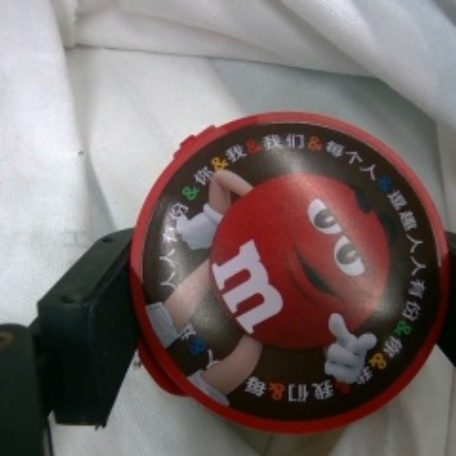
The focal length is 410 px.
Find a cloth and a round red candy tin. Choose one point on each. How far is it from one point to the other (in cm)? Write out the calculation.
Cloth: pixel (25, 103), depth ≈ 15.2 cm
Round red candy tin: pixel (291, 276), depth ≈ 6.9 cm
Offset across the image ≈ 10.4 cm
Depth offset = 15.2 − 6.9 = 8.3 cm
Distance = √(offset across the image² + depth offset²) = √(10.4² + 8.3²) = 13.3 cm
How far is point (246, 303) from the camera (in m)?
0.069
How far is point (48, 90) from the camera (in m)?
0.152
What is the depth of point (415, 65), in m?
0.120
